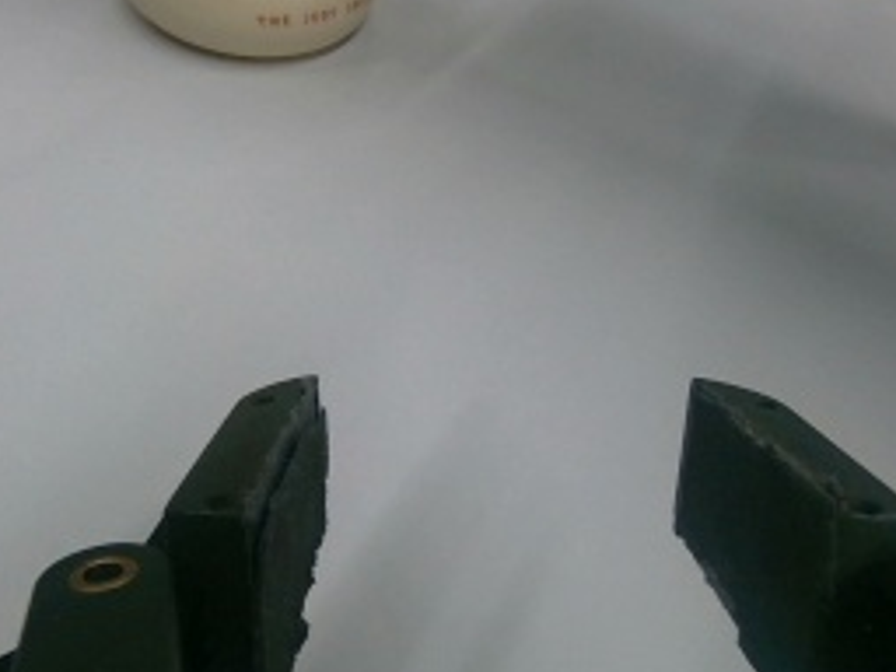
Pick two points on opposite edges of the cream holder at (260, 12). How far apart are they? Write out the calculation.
Real size ≈ 8.5 cm
Opposite edges: (141, 14), (365, 14)
Size in the image = 365 - 141 = 224 px
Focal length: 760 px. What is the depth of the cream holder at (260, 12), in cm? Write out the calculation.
Depth = focal length * real size / size in the image = 760 * 8.5 / 224 = 28.8 cm
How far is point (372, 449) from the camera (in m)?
0.204
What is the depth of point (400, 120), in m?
0.290
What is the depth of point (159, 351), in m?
0.210
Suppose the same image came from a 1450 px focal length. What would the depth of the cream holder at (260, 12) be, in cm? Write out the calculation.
Depth = focal length * real size / size in the image = 1450 * 8.5 / 224 = 55.0 cm
